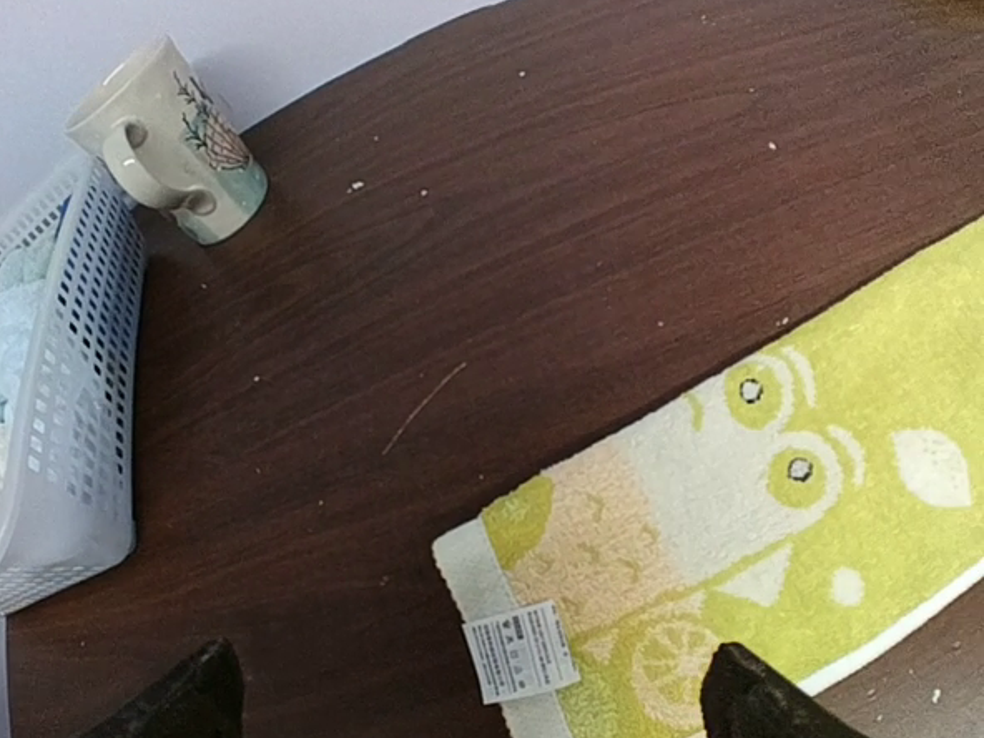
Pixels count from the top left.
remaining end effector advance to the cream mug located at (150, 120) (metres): 0.25
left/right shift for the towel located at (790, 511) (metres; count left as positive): -0.11
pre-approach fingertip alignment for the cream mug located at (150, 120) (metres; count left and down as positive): (+0.19, -0.12)
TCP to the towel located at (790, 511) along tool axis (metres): 0.08
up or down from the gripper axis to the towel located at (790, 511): down
